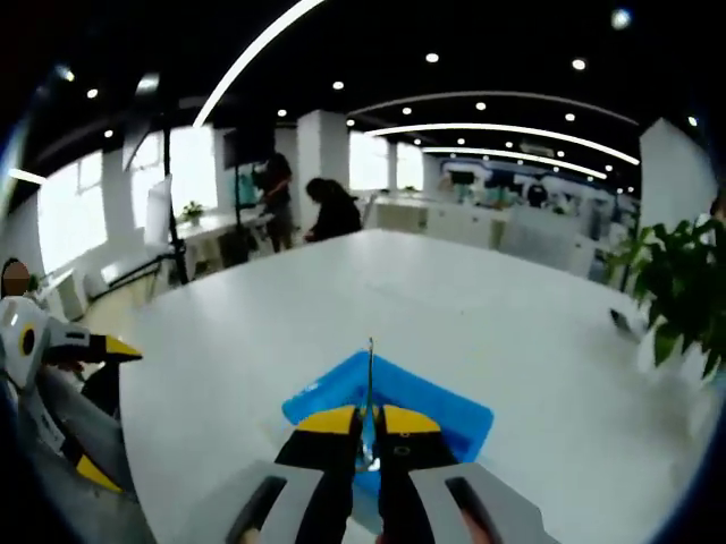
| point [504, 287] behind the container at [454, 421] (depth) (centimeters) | 35 |
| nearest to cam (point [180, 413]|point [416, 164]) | point [180, 413] |
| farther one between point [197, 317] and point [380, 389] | point [197, 317] |
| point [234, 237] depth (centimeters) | 222 |
